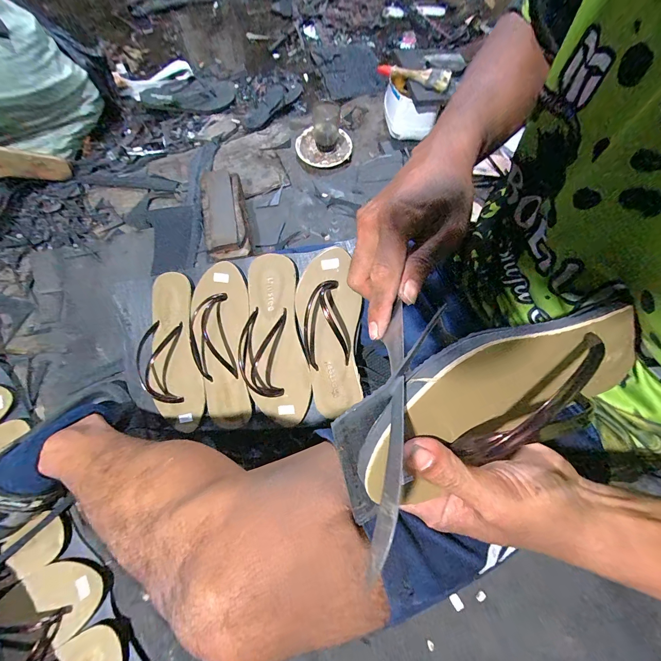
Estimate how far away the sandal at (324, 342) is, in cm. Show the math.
Edge pixels: (318, 253), (350, 407)
Physical span ≈ 22.5 cm
Span in pixels = √((350 - 318)² + (407 - 253)²) = 157 px
Focal length ≈ 310 px
Depth = focal length · physical span / span in pixels = 310 · 22.5 / 157 = 44.4 cm
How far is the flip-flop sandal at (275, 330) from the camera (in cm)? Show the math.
Edge pixels: (261, 255), (283, 425)
Physical span ≈ 24.8 cm
Span in pixels = √((283 - 261)² + (425 - 255)²) = 171 px
Depth = focal length · physical span / span in pixels = 310 · 24.8 / 171 = 45.0 cm
